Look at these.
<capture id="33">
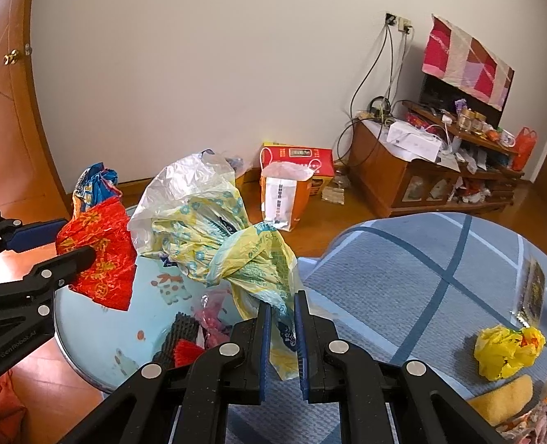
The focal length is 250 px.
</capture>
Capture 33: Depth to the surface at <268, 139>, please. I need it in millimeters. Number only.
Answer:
1320
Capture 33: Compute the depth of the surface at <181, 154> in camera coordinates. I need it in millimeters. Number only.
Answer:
1260
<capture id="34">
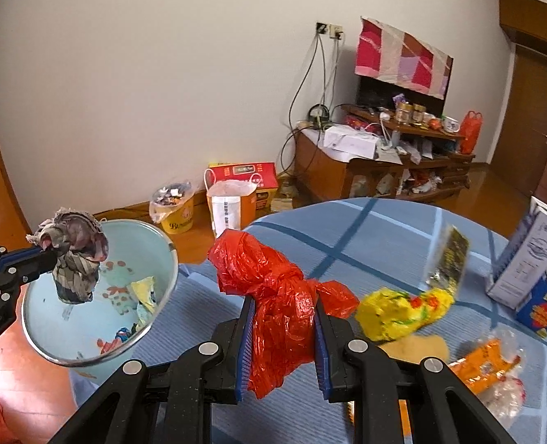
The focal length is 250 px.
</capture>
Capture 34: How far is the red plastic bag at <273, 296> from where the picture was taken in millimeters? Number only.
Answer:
105
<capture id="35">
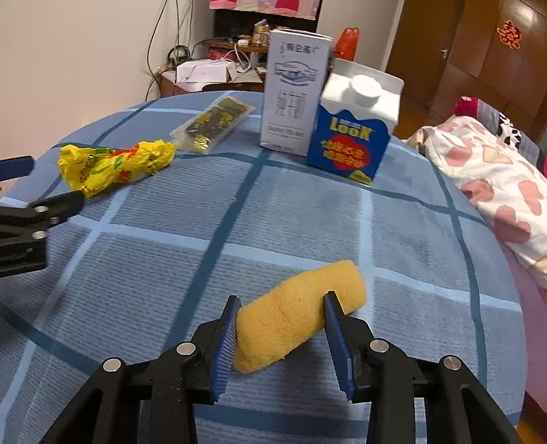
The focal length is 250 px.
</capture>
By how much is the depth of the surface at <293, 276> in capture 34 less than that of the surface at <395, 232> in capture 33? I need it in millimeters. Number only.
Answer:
129
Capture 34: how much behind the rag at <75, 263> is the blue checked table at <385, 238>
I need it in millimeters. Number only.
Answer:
135
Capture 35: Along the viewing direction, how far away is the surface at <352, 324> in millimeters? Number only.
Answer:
88
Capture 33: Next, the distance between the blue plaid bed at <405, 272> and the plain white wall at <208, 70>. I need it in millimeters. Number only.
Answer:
1186
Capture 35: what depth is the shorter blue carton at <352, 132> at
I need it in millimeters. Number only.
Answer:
221
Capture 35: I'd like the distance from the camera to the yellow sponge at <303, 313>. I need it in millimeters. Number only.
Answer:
108
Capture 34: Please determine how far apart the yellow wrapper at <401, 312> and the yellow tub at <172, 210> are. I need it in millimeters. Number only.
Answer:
1130
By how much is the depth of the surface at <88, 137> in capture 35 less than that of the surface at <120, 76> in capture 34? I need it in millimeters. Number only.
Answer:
649
